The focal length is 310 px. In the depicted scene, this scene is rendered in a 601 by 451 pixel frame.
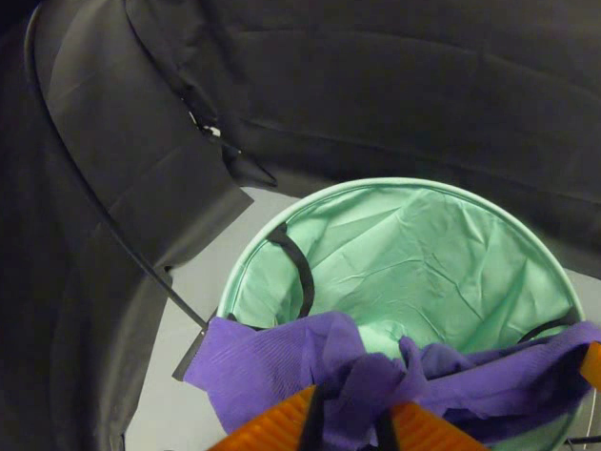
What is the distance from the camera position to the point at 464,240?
33.5cm

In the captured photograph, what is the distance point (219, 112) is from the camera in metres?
0.720

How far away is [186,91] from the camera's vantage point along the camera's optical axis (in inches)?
25.24

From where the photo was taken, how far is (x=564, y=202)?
54.8 cm

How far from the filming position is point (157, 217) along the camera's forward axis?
2.195 ft

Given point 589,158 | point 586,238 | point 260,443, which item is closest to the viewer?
point 260,443

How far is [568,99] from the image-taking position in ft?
1.252

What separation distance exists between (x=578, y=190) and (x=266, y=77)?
2.607 ft

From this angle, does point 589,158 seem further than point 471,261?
Yes

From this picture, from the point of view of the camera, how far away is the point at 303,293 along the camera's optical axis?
31.9 centimetres

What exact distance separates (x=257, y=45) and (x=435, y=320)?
0.716 meters

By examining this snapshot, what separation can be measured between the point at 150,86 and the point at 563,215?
1.072m

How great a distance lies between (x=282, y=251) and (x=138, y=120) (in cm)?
55.0

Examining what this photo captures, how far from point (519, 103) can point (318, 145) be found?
1.529ft

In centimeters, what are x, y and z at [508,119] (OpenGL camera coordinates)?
(40.6, 26.7, -48.5)

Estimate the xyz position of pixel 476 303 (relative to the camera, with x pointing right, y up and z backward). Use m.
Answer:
(0.249, -0.122, -0.366)

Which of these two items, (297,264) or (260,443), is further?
(297,264)

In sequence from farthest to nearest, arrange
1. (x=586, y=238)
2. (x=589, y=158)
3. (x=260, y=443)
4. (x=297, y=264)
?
(x=586, y=238) → (x=589, y=158) → (x=297, y=264) → (x=260, y=443)

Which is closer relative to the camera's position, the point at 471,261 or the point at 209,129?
the point at 471,261

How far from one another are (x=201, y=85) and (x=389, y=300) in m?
0.700

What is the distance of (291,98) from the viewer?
636 millimetres

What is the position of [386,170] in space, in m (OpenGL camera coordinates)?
(0.199, 0.154, -0.698)

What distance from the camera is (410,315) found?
0.469 m
